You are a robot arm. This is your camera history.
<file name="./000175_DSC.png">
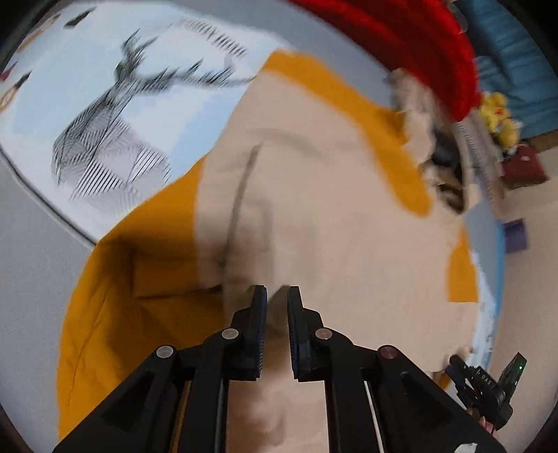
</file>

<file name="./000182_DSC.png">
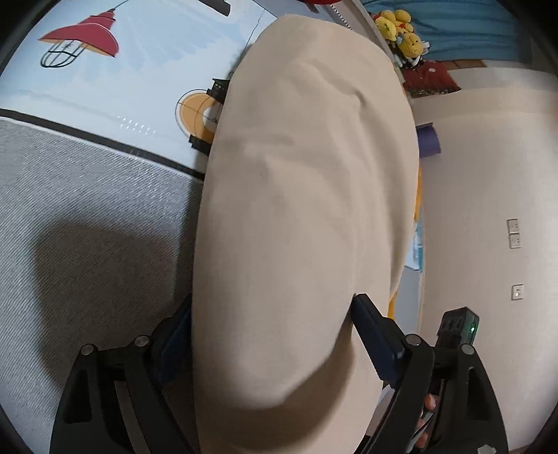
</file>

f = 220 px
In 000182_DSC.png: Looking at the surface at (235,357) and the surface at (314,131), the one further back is the surface at (314,131).
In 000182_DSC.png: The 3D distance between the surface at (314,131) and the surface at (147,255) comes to 10.6 cm.
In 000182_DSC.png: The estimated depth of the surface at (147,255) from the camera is 8.9 cm.
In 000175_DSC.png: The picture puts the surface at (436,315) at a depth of 24.1 cm.
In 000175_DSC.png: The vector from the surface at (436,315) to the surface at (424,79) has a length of 52.0 cm.
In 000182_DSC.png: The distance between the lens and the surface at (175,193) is 10.0 cm.
